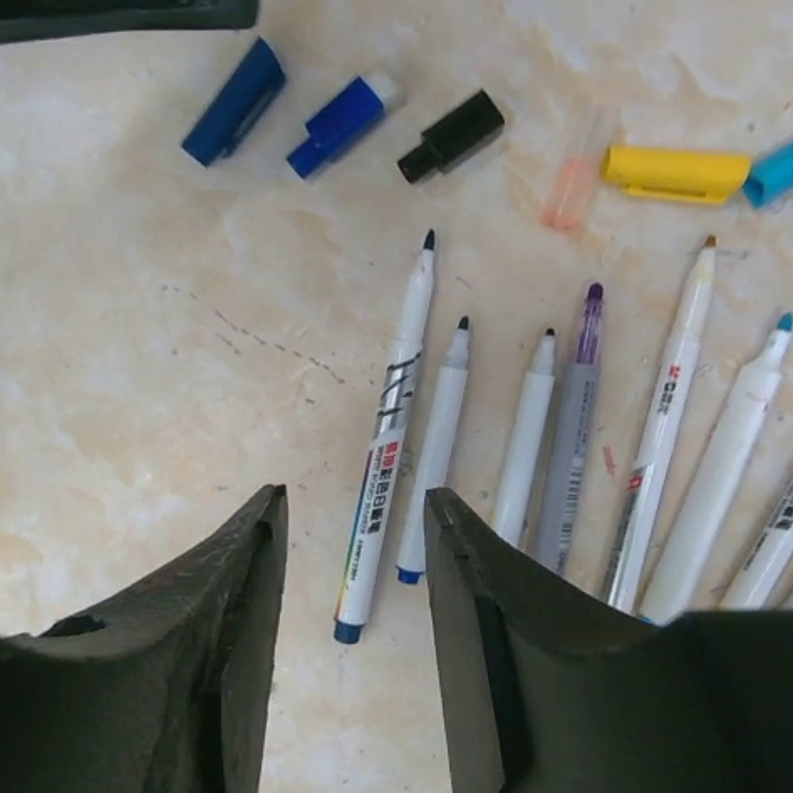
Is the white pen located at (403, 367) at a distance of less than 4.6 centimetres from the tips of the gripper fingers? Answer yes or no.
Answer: no
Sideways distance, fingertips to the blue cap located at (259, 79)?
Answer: left: 32 millimetres
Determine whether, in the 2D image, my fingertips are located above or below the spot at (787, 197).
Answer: below
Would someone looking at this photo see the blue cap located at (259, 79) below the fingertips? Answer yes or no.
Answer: no
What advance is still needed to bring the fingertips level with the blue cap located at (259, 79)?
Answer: 130 millimetres
